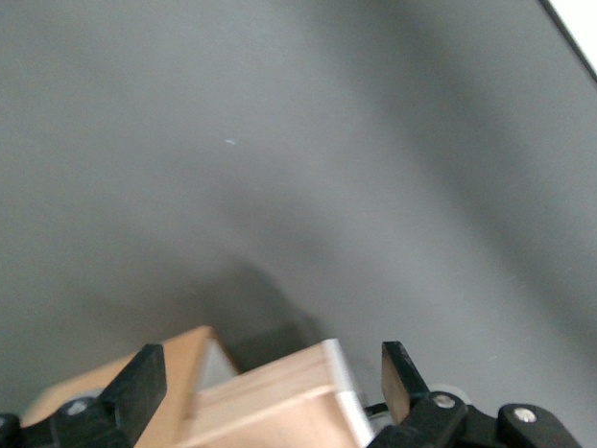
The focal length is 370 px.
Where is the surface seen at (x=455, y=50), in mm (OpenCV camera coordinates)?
(175, -194, 413)

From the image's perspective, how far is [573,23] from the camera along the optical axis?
1.341ft

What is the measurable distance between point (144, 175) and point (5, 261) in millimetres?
220

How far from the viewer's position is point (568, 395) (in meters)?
0.58

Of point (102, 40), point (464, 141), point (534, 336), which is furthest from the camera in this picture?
point (534, 336)

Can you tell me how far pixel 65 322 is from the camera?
0.50 metres

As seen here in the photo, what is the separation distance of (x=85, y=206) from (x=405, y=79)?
40.9 centimetres

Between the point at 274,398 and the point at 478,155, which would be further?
the point at 478,155

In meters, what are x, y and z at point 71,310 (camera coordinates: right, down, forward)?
(-0.306, 0.116, 0.497)

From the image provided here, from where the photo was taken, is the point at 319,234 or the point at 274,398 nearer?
the point at 274,398

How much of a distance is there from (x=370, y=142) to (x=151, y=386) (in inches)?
14.59

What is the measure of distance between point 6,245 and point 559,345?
0.78 meters

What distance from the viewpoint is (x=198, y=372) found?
433mm

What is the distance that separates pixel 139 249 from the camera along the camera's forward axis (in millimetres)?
473

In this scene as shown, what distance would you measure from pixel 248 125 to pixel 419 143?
205mm

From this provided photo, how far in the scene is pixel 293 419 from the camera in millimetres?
418

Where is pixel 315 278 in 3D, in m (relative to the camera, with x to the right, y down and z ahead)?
(0.022, 0.073, 0.497)

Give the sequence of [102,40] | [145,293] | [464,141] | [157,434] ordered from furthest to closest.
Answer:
[145,293] > [464,141] > [102,40] > [157,434]

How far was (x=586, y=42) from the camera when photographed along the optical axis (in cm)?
41.5

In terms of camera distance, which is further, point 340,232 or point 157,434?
point 340,232

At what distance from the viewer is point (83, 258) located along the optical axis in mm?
474

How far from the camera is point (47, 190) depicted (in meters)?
0.44

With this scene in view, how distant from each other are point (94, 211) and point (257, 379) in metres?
0.28
